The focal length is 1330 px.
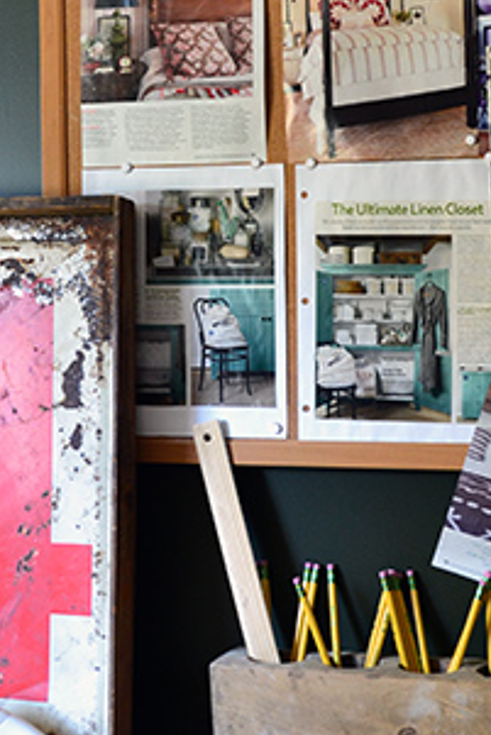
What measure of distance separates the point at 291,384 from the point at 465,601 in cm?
38

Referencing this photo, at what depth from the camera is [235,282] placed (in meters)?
1.92

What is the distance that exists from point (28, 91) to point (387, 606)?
0.92 metres

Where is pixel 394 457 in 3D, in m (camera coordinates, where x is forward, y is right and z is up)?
(1.88, 0.21, -0.12)

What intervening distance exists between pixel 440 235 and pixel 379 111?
0.19m

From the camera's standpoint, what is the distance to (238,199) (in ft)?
6.26

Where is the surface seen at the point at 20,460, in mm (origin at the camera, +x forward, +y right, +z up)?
(1921, -320, -130)

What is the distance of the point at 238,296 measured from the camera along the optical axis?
1.92 metres

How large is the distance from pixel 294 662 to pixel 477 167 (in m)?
0.72

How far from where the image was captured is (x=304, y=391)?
191 centimetres

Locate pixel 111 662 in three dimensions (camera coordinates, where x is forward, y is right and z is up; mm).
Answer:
(1858, -182, -396)

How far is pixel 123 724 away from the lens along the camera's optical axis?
6.16 feet

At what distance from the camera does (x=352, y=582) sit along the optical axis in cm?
194

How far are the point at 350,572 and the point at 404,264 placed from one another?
1.46 ft

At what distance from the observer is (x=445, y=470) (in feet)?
6.15

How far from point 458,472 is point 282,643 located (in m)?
0.35

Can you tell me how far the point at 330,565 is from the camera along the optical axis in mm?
1932

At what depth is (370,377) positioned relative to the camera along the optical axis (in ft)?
6.19
